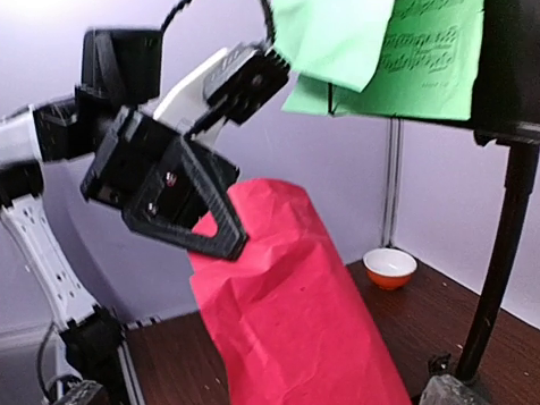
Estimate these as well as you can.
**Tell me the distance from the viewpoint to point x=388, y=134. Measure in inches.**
Somewhere near 37 inches.

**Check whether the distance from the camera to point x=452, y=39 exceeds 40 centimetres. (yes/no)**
No.

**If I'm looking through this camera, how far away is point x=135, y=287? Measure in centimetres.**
It's about 75 centimetres away.

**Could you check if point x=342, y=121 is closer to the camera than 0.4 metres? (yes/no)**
No.

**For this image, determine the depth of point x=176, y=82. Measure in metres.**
0.66 metres, roughly.

